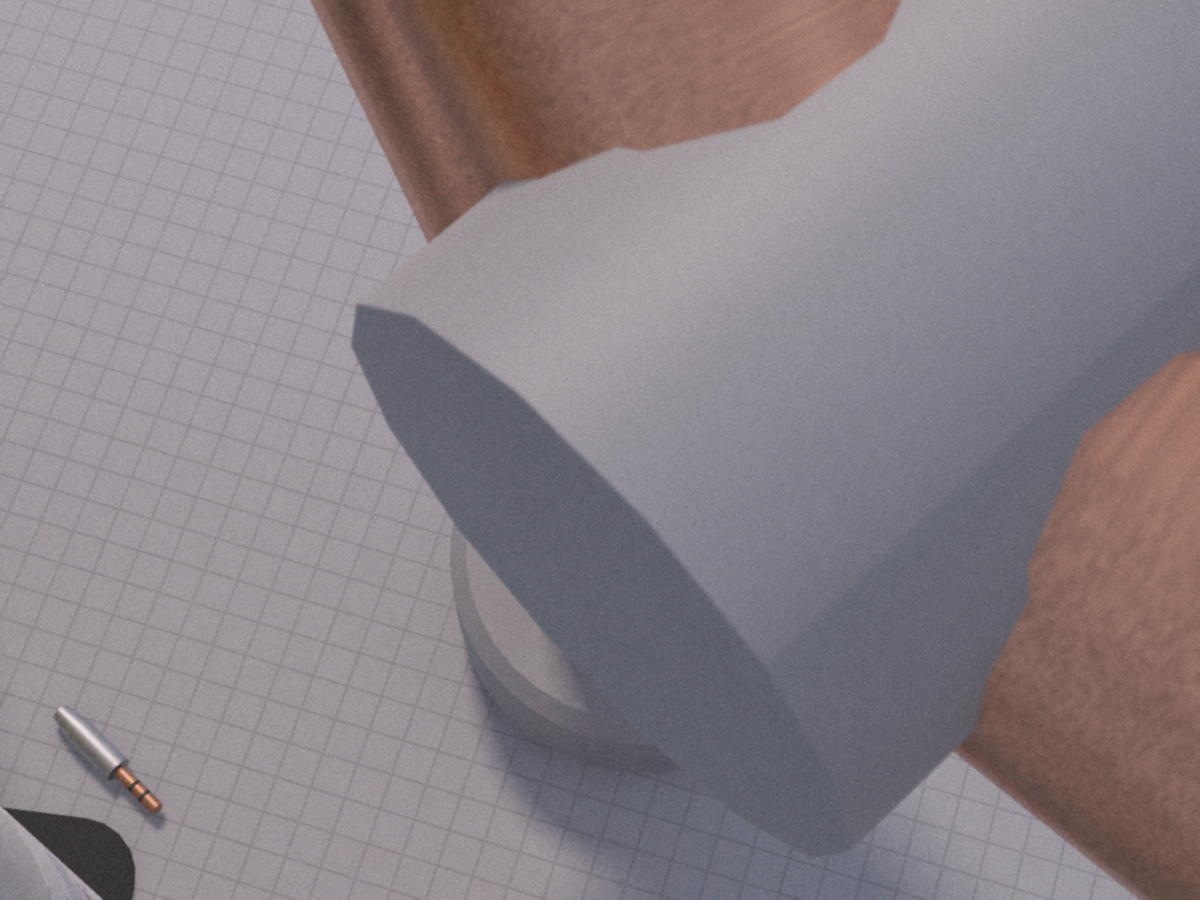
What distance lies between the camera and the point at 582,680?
0.531 meters

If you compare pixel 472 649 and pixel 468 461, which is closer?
pixel 468 461

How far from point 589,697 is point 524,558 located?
29.3 centimetres

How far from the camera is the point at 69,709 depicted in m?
0.561

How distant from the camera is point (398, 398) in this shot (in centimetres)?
23.5

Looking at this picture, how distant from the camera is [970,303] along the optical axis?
0.201 metres

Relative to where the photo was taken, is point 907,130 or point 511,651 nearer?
point 907,130

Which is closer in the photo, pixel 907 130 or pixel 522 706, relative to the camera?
pixel 907 130

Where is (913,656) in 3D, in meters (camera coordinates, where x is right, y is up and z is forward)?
(0.027, -0.018, 0.203)

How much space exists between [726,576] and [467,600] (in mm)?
350

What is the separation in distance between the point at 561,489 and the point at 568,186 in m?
0.027

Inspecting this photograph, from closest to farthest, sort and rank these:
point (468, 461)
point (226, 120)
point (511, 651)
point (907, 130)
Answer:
point (907, 130) → point (468, 461) → point (511, 651) → point (226, 120)

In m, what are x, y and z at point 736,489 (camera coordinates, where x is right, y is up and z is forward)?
(0.011, -0.003, 0.194)

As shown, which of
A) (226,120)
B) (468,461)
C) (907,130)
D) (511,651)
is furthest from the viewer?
(226,120)

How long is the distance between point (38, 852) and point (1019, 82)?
25.9 cm

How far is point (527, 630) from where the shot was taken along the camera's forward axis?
1.758ft

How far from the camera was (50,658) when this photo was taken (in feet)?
1.872

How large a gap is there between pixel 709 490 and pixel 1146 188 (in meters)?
0.049

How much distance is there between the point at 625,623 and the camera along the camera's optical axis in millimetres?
224

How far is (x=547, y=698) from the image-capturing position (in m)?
0.531

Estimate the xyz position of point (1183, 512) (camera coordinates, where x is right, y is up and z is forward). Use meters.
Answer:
(0.051, -0.005, 0.205)

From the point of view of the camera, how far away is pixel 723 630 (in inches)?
7.74

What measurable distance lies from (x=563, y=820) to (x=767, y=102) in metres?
0.368
